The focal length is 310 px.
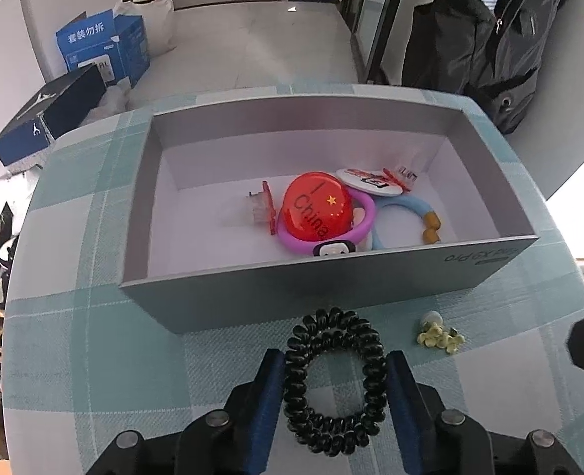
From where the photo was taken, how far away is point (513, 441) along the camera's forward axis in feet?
0.17

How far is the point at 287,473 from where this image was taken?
0.11 m

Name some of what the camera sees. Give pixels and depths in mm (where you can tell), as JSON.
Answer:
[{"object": "small yellow flower clip", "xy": [439, 336], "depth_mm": 142}, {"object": "black spiral hair tie", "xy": [334, 436]}, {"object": "red round badge", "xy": [316, 210], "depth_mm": 166}, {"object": "white badge", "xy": [369, 178], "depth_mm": 179}, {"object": "light blue bracelet", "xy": [404, 204]}, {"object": "dark jacket", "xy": [484, 17]}]

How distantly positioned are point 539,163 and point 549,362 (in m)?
0.37

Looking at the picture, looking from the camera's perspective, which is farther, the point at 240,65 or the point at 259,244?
the point at 240,65

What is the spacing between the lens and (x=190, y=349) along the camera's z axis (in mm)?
142

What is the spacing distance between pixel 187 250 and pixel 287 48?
1.38 m

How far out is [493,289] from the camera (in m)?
0.16

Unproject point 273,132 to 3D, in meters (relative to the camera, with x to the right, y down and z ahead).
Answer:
(-0.011, -0.059, 0.168)

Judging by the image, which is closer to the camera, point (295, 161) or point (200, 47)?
point (295, 161)

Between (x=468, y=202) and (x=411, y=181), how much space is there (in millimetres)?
39

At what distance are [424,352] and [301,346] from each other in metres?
0.07

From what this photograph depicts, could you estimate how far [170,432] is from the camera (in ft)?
0.39

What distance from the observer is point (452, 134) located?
0.17 metres

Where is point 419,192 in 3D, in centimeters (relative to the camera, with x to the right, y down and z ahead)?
(8.5, -3.3, 19.7)

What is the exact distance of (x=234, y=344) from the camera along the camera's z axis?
14.4cm

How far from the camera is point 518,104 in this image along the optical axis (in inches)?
13.25
